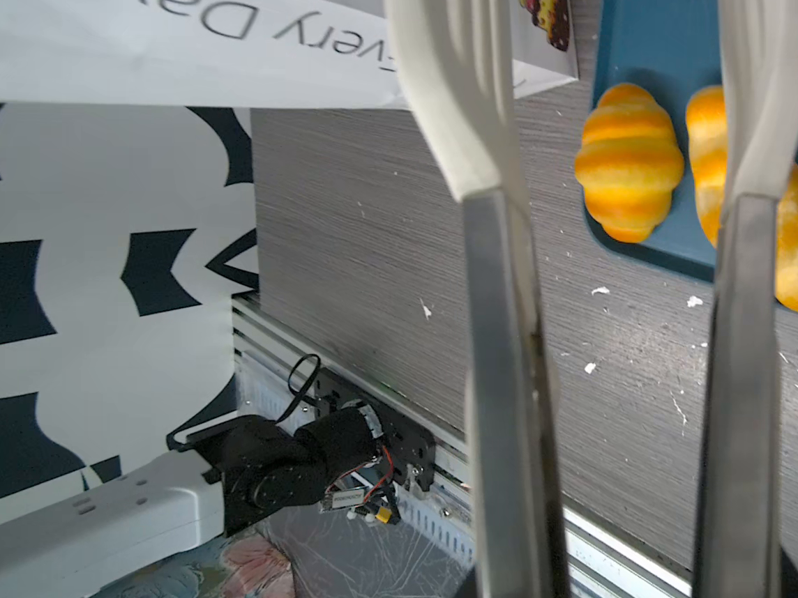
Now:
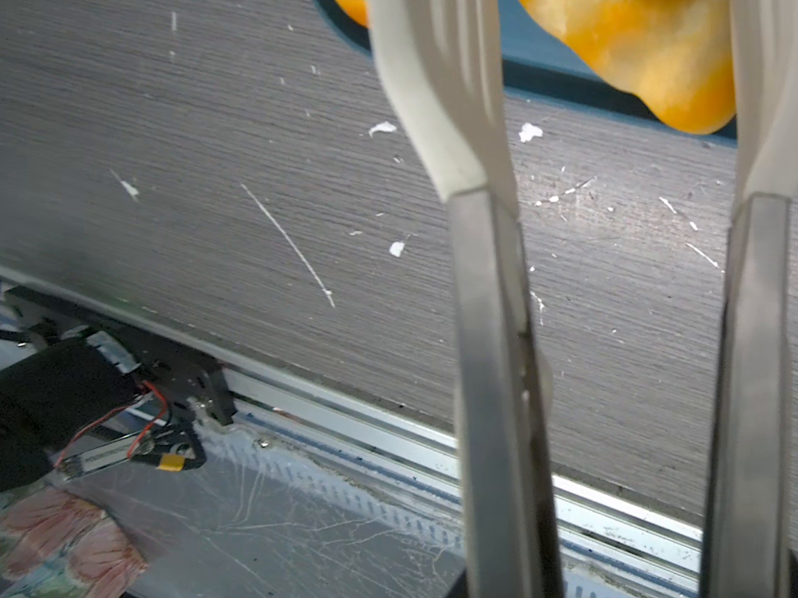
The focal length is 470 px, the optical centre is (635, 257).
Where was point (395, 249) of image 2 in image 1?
[589, 368]
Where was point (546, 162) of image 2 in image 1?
[702, 321]
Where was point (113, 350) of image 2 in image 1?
[372, 419]
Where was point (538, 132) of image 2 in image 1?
[699, 301]
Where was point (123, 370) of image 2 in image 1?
[374, 435]
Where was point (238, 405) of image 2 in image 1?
[436, 478]
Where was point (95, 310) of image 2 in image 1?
[366, 390]
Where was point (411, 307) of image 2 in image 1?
[589, 411]
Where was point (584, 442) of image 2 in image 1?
hidden
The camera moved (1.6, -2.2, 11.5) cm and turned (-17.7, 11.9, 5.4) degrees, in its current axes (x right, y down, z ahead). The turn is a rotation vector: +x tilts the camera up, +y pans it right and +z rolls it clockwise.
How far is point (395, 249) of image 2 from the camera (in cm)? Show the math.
Same point in image 1: (589, 368)
Lens distortion: small
With the camera's turn undone = (589, 368) rotated by (17.7, -11.9, -5.4) degrees = (493, 231)
Shift in x = 493 - 395 = 98 px
Pixels from centre = 493 - 635 = -142 px
Depth = (focal length * move right - pixels from centre * move ahead) / shift = (470 * 1.6 - (-142) * 11.5) / 98 = (752 - (-1633)) / 98 = 2385 / 98 = 24.3 cm
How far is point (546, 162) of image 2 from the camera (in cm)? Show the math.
Same point in image 1: (702, 321)
Lens distortion: small
With the camera's turn undone = (702, 321) rotated by (17.7, -11.9, -5.4) degrees = (602, 172)
Shift in x = 602 - 546 = 56 px
Pixels from centre = 602 - 635 = -33 px
Depth = (focal length * move right - pixels from centre * move ahead) / shift = (470 * 1.6 - (-33) * 11.5) / 56 = (752 - (-379.5)) / 56 = 1131.5 / 56 = 20.2 cm
